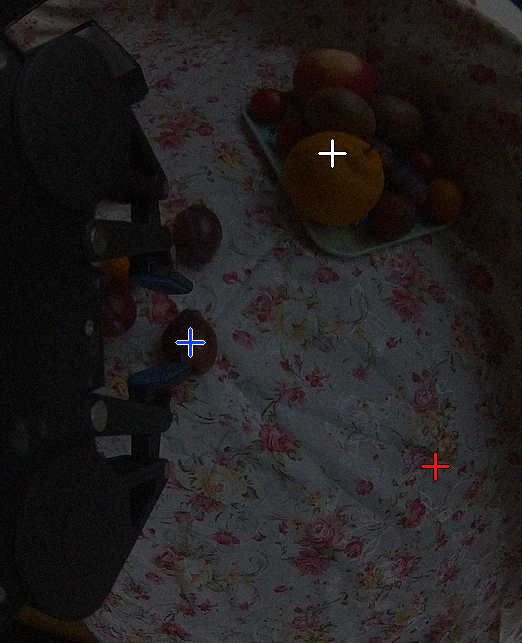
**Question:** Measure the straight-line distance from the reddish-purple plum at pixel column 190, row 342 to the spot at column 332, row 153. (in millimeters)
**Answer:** 135

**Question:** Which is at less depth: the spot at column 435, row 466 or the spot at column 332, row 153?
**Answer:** spot at column 332, row 153

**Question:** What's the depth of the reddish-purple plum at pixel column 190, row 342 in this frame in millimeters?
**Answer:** 162

